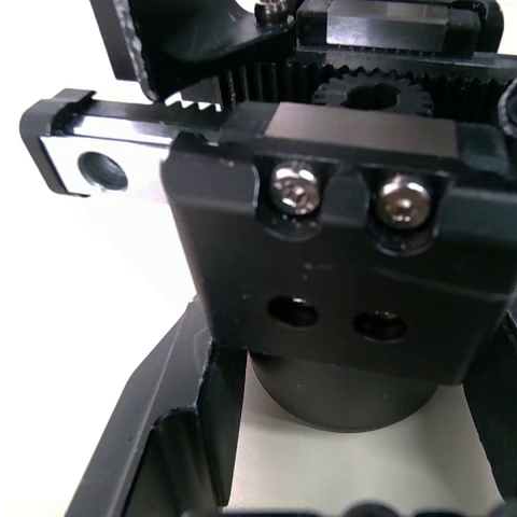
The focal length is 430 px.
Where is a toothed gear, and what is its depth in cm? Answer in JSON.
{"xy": [375, 92], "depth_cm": 6.0}
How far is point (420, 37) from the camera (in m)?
0.060
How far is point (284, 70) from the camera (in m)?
0.065
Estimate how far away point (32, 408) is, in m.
0.091
